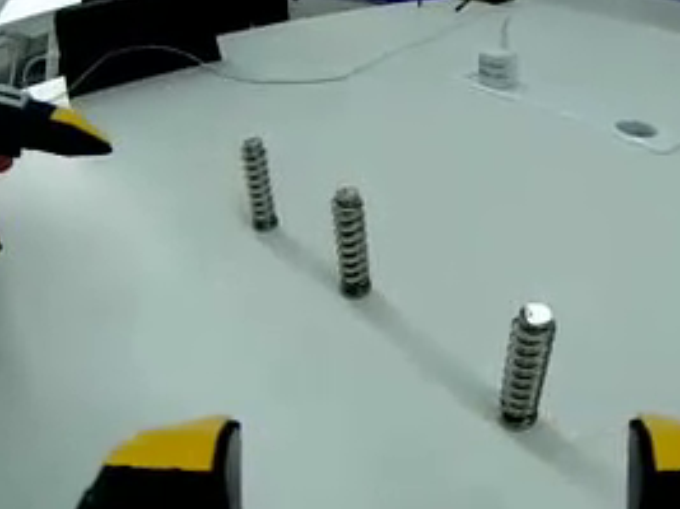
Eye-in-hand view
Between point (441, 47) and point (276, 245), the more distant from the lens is point (441, 47).
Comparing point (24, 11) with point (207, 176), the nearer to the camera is point (207, 176).
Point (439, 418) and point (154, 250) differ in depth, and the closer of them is point (439, 418).
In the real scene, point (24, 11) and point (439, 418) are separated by 240.3cm, point to point.
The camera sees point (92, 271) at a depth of 31.1cm.
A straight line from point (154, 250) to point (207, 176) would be 9.9cm long.
